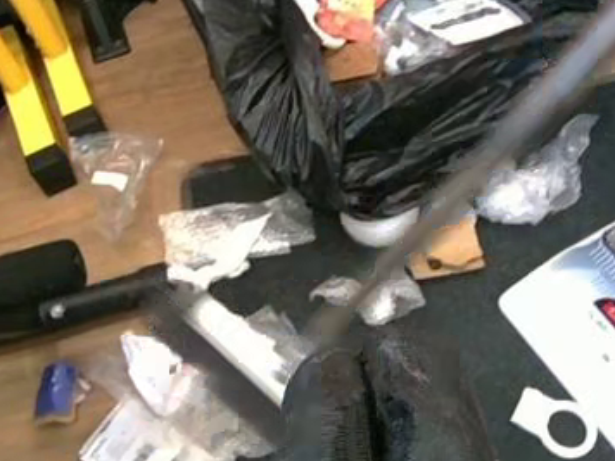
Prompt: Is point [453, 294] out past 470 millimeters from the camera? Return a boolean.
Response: true

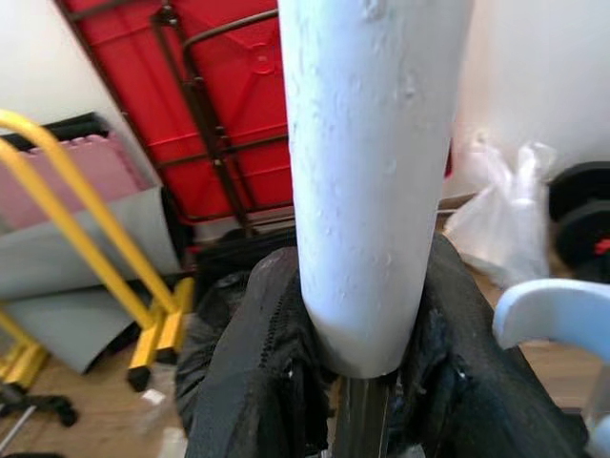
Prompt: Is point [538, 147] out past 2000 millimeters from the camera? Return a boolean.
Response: false

